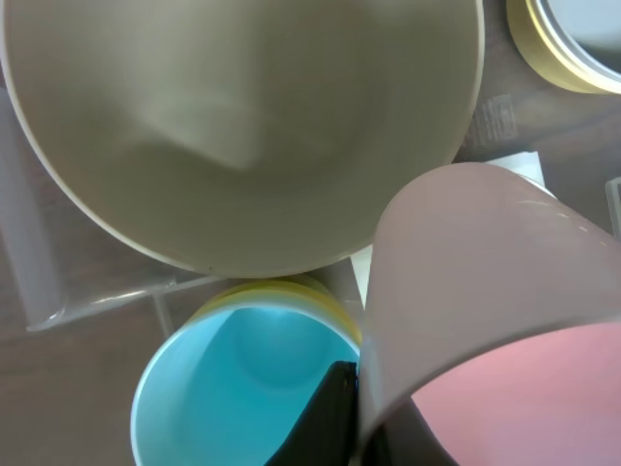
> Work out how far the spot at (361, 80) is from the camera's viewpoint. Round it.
It's 9 inches away.
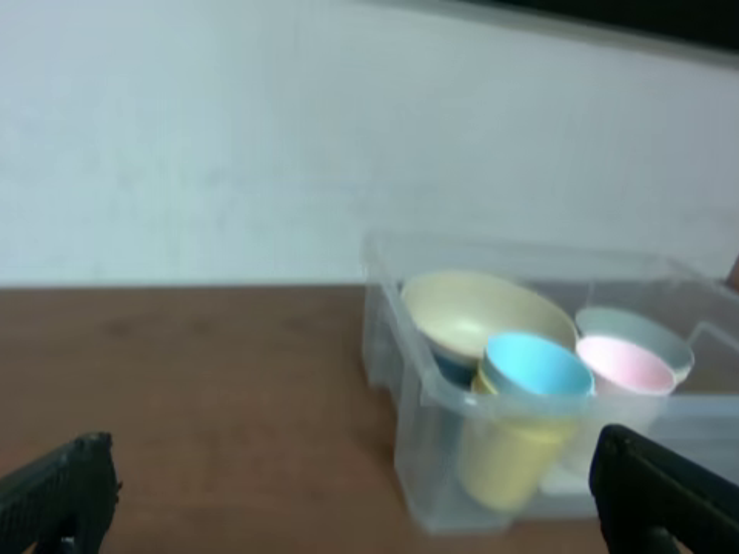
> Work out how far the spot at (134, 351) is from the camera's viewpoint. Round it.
It's 19 inches away.
